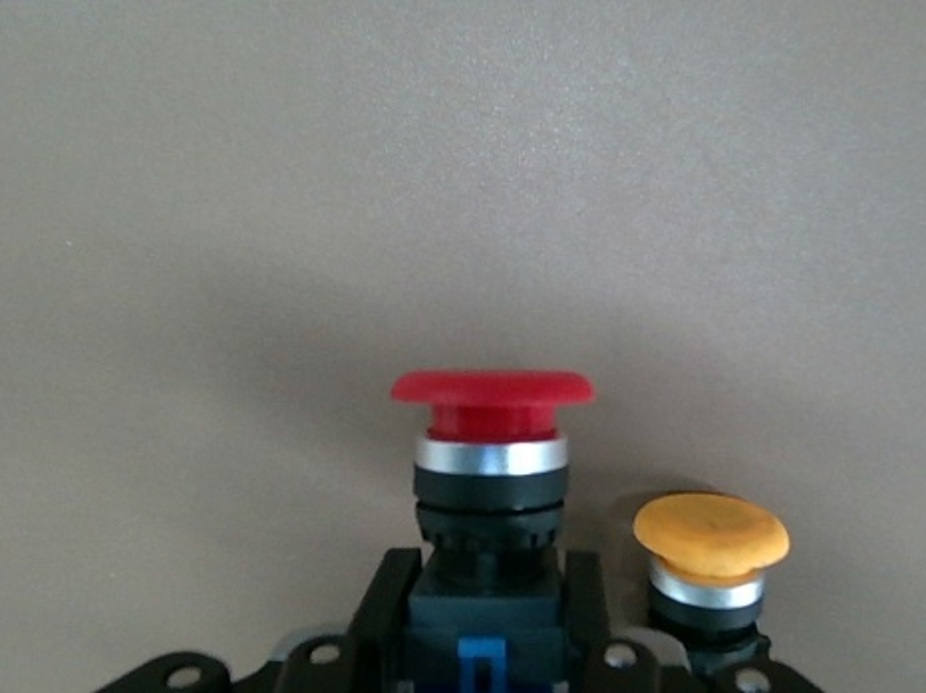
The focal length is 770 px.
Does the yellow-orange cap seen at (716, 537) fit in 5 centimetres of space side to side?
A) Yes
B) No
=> A)
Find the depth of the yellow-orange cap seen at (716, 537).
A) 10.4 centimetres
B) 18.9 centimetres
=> B)
